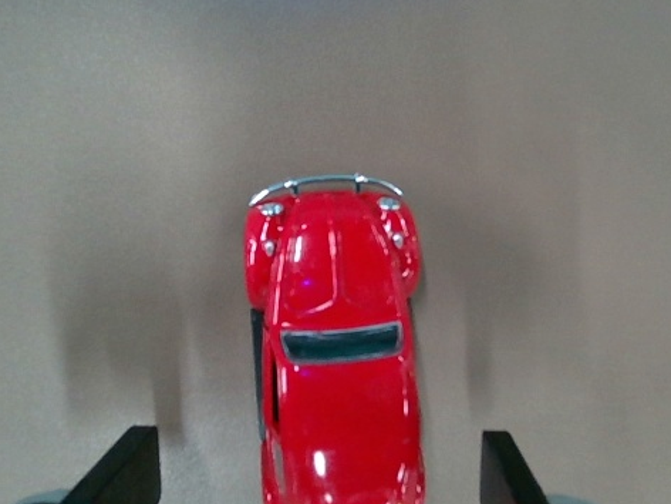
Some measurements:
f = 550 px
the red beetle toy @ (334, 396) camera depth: 13 centimeters
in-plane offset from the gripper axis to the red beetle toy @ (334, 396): 0 centimeters to the right, then 3 centimeters up
